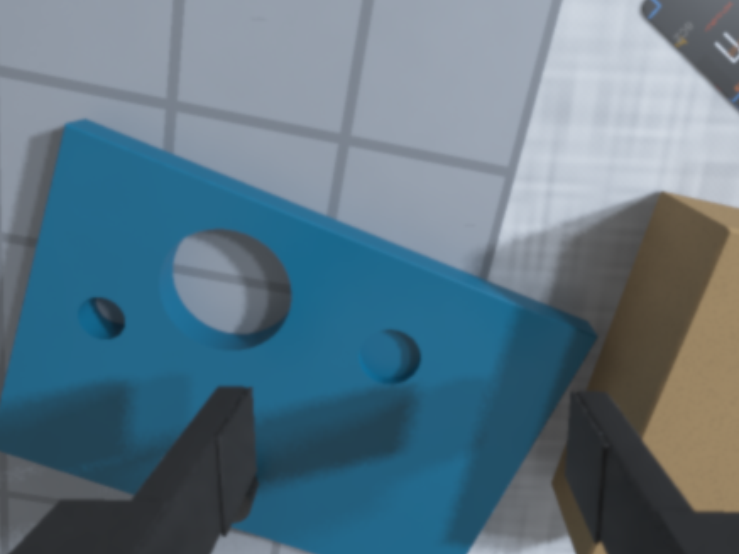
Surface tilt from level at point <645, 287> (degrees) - 90°
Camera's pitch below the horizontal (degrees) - 68°
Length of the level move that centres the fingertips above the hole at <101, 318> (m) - 0.09 metres
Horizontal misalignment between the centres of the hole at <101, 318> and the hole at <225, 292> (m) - 0.04 metres
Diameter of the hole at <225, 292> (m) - 0.04 metres
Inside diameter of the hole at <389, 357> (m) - 0.02 metres
